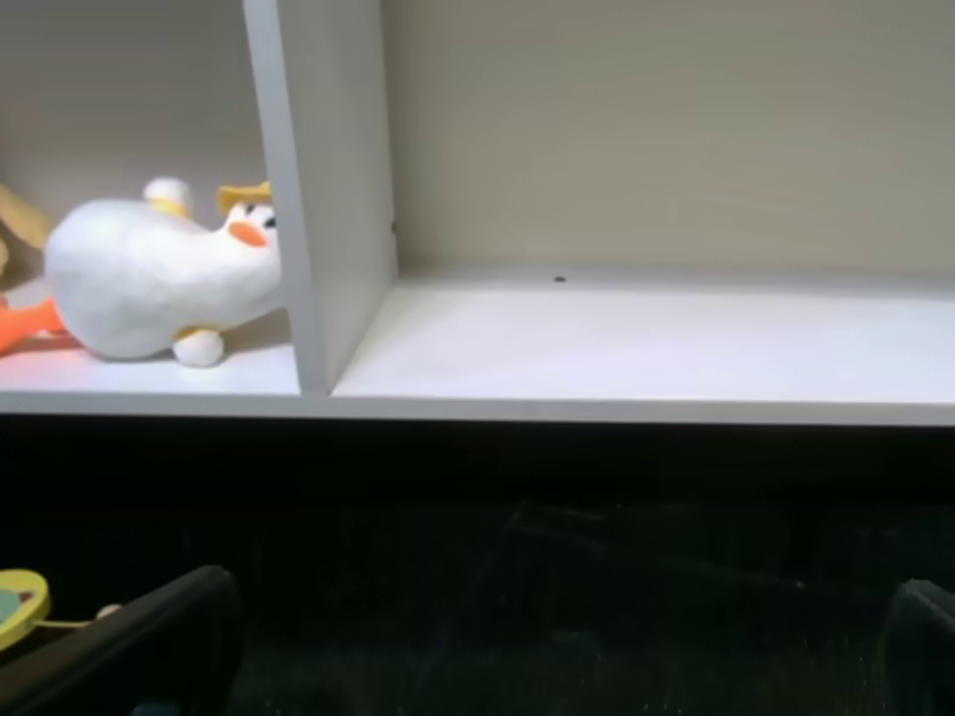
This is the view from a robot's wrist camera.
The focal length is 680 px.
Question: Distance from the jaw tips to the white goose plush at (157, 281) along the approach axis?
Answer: Approx. 228 millimeters.

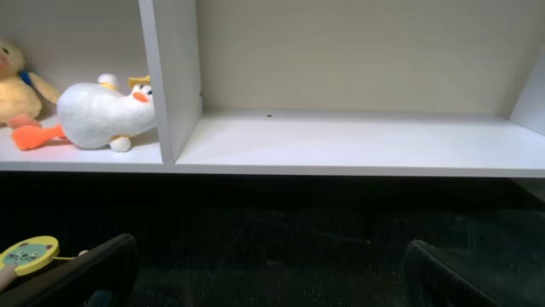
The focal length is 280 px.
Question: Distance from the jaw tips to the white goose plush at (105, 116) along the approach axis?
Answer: Approx. 228 millimeters.

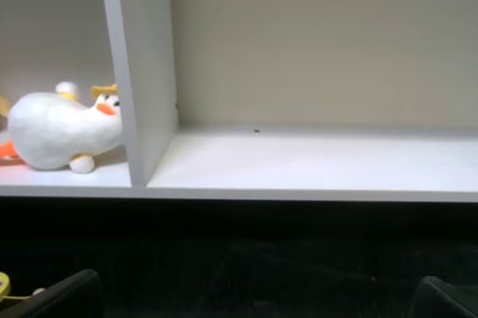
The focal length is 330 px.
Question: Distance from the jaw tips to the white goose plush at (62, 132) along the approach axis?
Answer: Approx. 228 millimeters.

